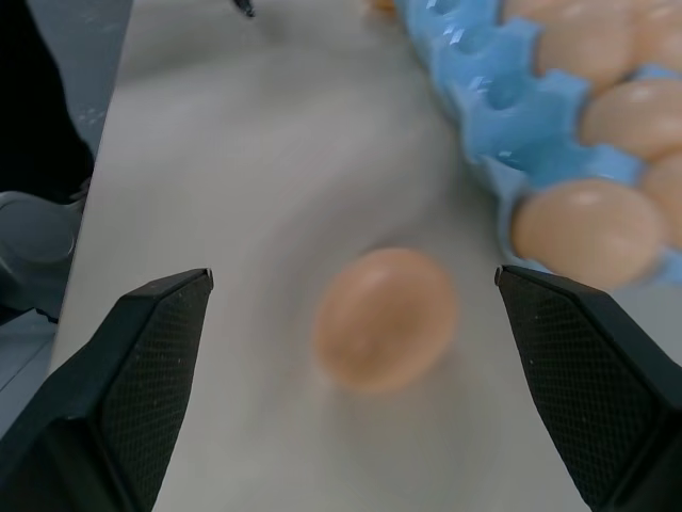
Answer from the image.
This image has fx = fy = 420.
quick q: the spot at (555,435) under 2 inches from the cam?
no
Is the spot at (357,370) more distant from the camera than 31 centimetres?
no
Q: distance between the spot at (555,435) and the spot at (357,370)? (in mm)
79
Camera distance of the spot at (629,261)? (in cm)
14.1
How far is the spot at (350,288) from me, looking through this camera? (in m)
0.166
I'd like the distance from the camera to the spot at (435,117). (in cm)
24.8
